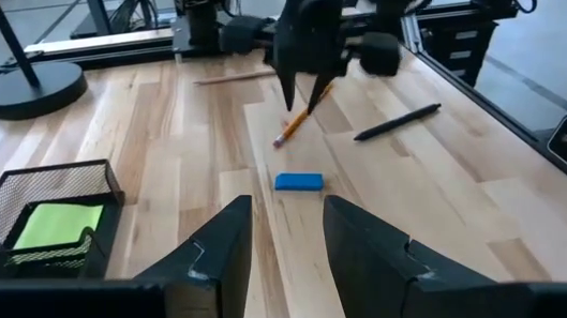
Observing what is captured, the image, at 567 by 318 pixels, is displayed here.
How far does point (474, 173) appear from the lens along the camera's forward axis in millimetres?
385

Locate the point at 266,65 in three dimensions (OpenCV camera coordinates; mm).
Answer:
(-31, -166, 614)

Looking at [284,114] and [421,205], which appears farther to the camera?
[284,114]

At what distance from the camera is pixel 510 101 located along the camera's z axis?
2134 mm

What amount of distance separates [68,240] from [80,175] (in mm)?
67

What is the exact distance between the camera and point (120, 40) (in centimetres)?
70.7

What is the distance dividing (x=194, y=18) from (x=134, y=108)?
0.752 ft

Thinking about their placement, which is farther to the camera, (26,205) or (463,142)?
(463,142)

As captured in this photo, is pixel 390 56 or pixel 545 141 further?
pixel 545 141

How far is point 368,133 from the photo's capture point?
17.27 inches

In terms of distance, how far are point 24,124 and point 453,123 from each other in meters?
0.608

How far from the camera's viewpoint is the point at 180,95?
54.2 centimetres

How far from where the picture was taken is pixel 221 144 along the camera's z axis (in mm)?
441

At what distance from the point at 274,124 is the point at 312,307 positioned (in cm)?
25.9

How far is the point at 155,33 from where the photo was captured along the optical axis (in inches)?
28.58

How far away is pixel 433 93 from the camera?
518 millimetres

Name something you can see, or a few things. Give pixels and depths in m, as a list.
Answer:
- small blue block [300, 181]: 0.378 m

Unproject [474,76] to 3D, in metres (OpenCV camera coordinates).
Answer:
(0.428, -0.186, 0.800)
